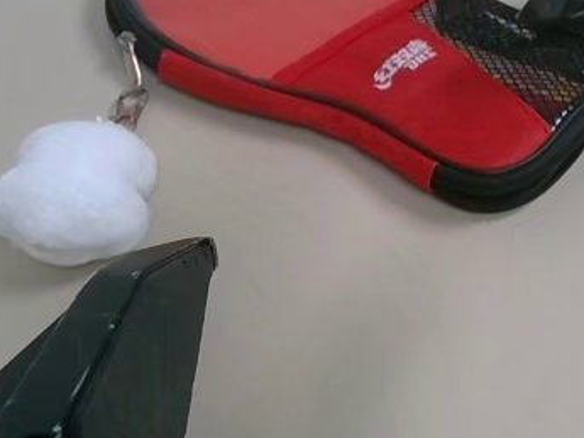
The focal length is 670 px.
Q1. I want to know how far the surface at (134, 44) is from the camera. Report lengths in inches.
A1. 12.6 inches

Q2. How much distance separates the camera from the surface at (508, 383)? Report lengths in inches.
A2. 8.4 inches

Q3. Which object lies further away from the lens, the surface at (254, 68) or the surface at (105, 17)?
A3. the surface at (105, 17)

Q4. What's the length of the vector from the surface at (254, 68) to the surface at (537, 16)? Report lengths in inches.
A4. 5.1 inches

